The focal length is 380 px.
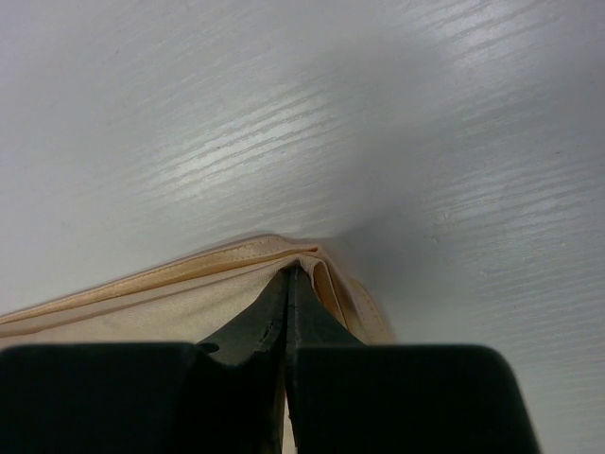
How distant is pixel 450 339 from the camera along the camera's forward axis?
14.8 cm

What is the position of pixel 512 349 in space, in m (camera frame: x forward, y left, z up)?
(0.144, -0.081, -0.046)

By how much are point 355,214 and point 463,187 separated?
0.04 meters

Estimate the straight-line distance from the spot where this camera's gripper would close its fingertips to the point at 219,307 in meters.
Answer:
0.04

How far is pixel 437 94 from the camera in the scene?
11.9cm

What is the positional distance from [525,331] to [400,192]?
2.83 inches

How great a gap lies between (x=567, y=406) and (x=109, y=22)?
0.748 feet

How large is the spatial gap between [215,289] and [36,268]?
9.8 cm

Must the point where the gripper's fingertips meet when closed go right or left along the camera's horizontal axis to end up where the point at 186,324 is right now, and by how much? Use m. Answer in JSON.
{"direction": "left", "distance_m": 0.050}

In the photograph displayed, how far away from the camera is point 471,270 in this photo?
13.6 cm

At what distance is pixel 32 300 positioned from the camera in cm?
19.4

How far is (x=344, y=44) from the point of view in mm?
119

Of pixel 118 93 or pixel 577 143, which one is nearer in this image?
pixel 577 143

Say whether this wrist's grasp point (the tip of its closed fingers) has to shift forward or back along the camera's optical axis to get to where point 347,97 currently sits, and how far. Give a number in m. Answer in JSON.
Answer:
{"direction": "back", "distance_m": 0.024}

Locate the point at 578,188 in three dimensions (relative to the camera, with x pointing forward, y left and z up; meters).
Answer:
(0.119, -0.088, 0.013)

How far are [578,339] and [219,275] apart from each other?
0.14 m

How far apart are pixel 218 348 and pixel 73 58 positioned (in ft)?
0.44

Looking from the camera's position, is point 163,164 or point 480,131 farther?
point 163,164

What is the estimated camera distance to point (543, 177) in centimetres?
12.0

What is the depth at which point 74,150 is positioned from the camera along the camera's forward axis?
6.15 inches

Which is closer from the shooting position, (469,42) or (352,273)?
(469,42)

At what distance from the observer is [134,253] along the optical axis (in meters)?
0.17

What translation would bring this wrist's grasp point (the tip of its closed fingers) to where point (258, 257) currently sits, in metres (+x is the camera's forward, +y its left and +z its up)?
(0.003, 0.013, 0.008)

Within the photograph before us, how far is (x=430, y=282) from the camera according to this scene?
14.1 centimetres

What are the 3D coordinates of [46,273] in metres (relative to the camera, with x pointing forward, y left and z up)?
(0.185, 0.129, -0.022)
